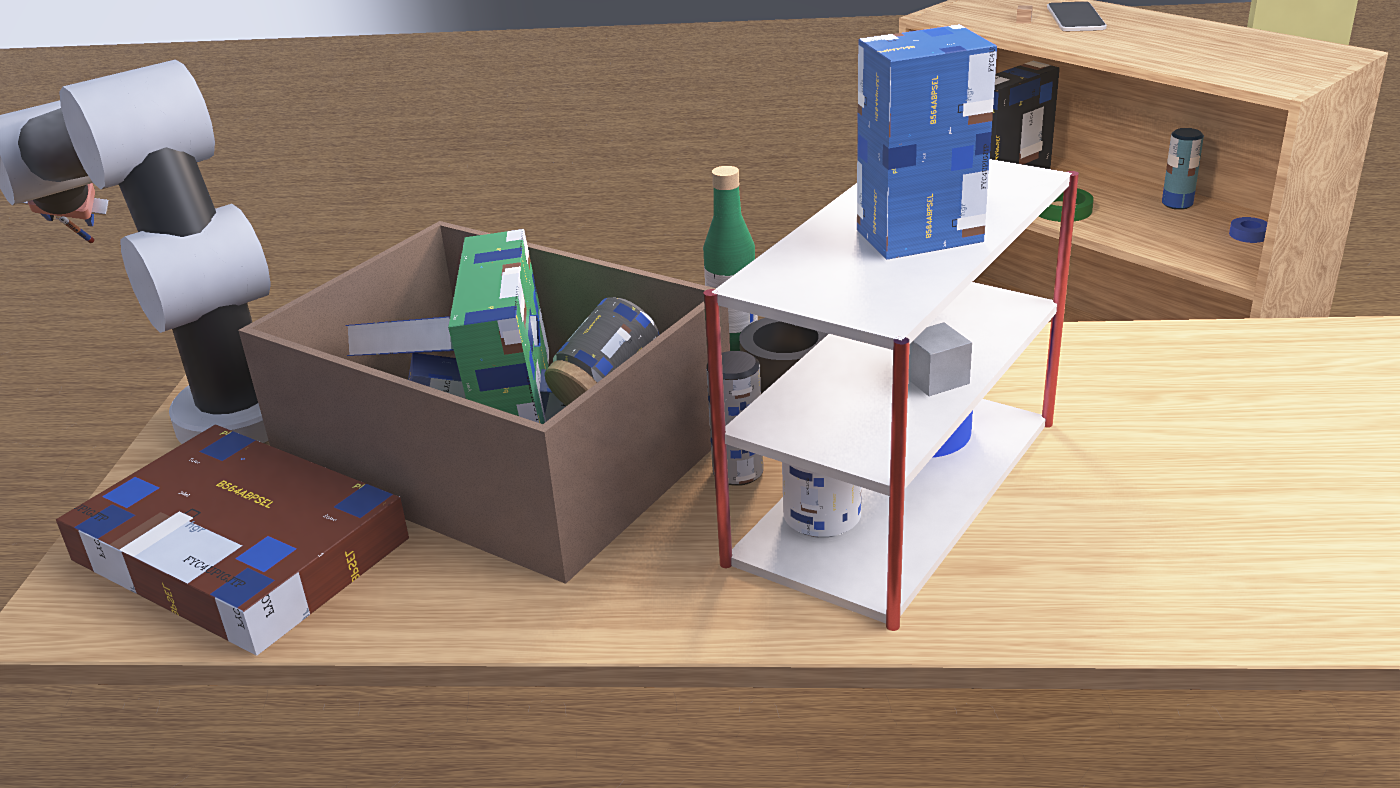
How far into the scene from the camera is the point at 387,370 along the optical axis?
4.948ft

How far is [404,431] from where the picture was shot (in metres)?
1.245

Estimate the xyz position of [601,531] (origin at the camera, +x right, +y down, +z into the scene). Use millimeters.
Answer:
(-95, 132, 1247)

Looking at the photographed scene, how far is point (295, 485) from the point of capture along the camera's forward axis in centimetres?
128.8

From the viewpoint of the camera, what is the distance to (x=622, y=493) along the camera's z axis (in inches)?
49.71

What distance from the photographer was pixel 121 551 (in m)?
1.212

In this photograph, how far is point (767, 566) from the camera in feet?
3.957

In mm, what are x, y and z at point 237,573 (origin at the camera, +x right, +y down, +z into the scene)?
(-418, 162, 1174)

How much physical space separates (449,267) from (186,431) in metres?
0.349

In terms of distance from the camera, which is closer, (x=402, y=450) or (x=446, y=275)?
(x=402, y=450)

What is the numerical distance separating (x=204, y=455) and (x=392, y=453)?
0.730 feet

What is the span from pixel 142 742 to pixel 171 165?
1.247 meters

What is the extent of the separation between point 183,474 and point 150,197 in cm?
28.8

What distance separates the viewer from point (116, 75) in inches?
52.55

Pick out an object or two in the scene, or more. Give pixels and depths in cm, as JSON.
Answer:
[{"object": "jar", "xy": [599, 347], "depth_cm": 129.4}, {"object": "cube", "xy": [939, 359], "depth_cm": 116.6}]

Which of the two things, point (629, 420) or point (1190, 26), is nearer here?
point (629, 420)

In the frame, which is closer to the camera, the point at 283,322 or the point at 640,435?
the point at 640,435

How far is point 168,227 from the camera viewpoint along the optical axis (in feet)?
4.417
